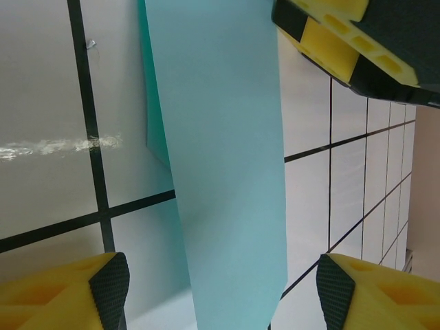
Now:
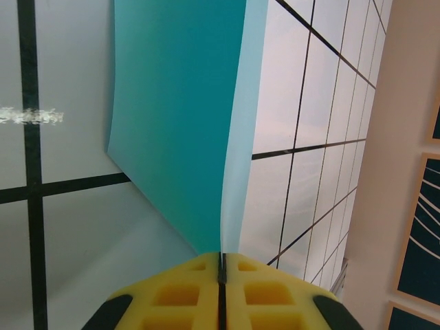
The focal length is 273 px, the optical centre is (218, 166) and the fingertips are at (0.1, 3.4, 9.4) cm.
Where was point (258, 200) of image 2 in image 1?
[298, 199]
